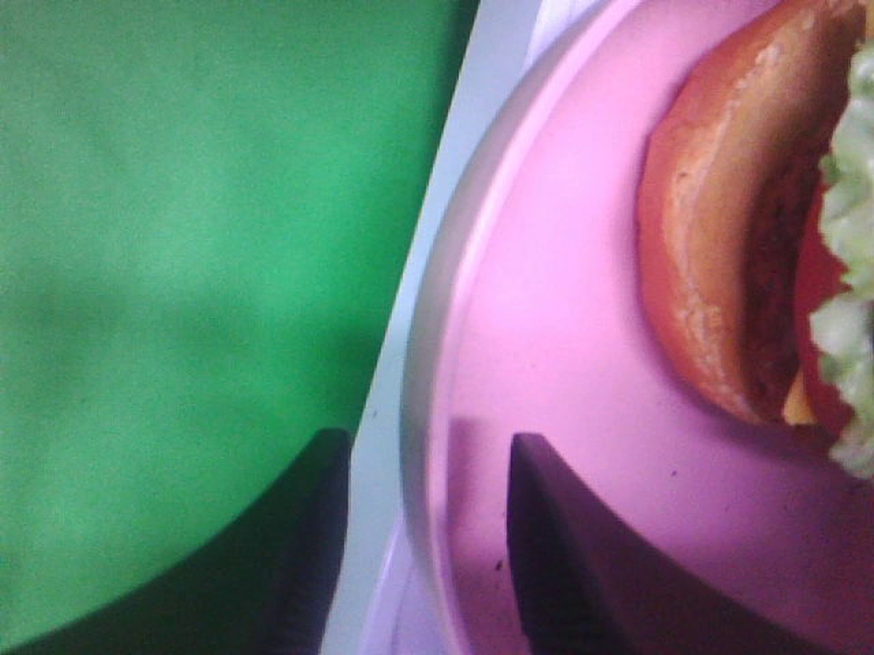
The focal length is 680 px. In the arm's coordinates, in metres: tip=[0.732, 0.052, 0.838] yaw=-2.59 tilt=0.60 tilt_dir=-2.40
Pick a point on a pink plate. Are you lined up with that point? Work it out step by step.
Pink plate: at (533, 340)
Spot straight below the gripper: (439, 480)
Offset right in the image ≈ 0.042 m
Offset up in the image ≈ 0.012 m
Image right, in the arm's axes = (cos(yaw), sin(yaw)) = (cos(-2.59), sin(-2.59)) = (-0.852, -0.524)
Image up, in the arm's axes = (-sin(yaw), cos(yaw)) = (0.524, -0.852)
Move = offset right * image right + offset up * image up = 0.042 * (-0.852, -0.524) + 0.012 * (0.524, -0.852) = (-0.029, -0.032) m
New position = tip + move = (0.732, 0.052) + (-0.029, -0.032) = (0.703, 0.020) m
Distance to move = sqrt((-0.029)^2 + (-0.032)^2) = 0.043 m
Lined up (within 0.02 m)? 0.043 >= 0.02, so no
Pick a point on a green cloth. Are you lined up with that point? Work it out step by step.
Green cloth: at (216, 163)
Spot straight below the gripper: (439, 480)
Offset right in the image ≈ -0.009 m
Offset up in the image ≈ 0.050 m
Image right, in the arm's axes = (cos(yaw), sin(yaw)) = (cos(-2.59), sin(-2.59)) = (-0.852, -0.524)
Image up, in the arm's axes = (-sin(yaw), cos(yaw)) = (0.524, -0.852)
Move = offset right * image right + offset up * image up = -0.009 * (-0.852, -0.524) + 0.050 * (0.524, -0.852) = (0.034, -0.038) m
New position = tip + move = (0.732, 0.052) + (0.034, -0.038) = (0.766, 0.014) m
Distance to move = sqrt(0.034^2 + (-0.038)^2) = 0.051 m
Lined up (within 0.02 m)? 0.051 >= 0.02, so no
